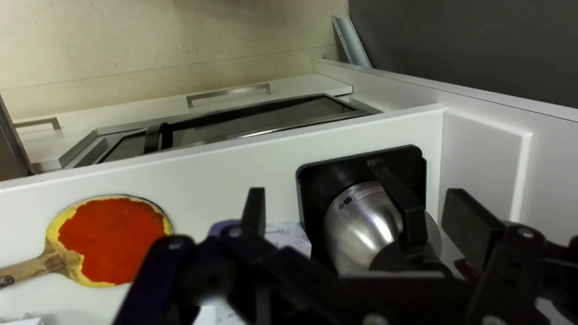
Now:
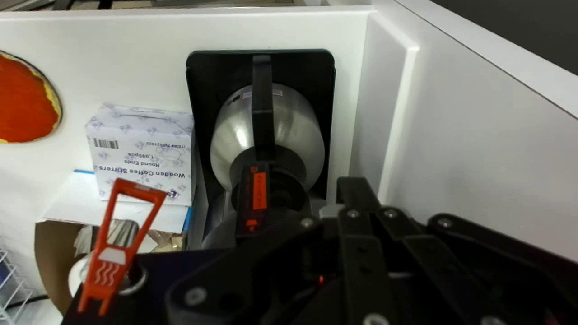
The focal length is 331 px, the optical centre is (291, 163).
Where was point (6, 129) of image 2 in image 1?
[117, 271]
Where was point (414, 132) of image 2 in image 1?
[543, 203]
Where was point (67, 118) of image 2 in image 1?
hidden
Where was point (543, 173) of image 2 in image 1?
out of view
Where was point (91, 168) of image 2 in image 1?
hidden
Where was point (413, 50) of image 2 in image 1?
[527, 136]
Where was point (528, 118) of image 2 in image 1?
out of view
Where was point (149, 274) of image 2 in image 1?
out of view
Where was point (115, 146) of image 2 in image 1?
hidden
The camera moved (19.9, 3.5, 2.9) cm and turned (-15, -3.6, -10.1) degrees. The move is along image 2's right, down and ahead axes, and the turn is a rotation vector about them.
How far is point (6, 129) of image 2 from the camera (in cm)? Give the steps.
Match in image 1: (117, 271)
Lens distortion: small
With the camera's turn undone = (117, 271) rotated by (15, 3.6, 10.1) degrees = (141, 152)
Disparity in x = 141 − 6 = 135 px
Pixels from centre = 141 − 291 = -150 px
Depth = (focal length × move right − pixels from centre × move ahead) / disparity = (331 × 19.9 − (-150) × 2.9) / 135 = (6586.9 − (-435)) / 135 = 7021.9 / 135 = 52.0 cm
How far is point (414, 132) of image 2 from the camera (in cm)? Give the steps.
Match in image 1: (543, 203)
Lens distortion: small
With the camera's turn undone = (543, 203) rotated by (15, 3.6, 10.1) degrees = (569, 163)
Disparity in x = 569 − 414 = 155 px
Pixels from centre = 569 − 291 = 278 px
Depth = (focal length × move right − pixels from centre × move ahead) / disparity = (331 × 19.9 − 278 × 2.9) / 155 = (6586.9 − 806.2) / 155 = 5780.7 / 155 = 37.3 cm
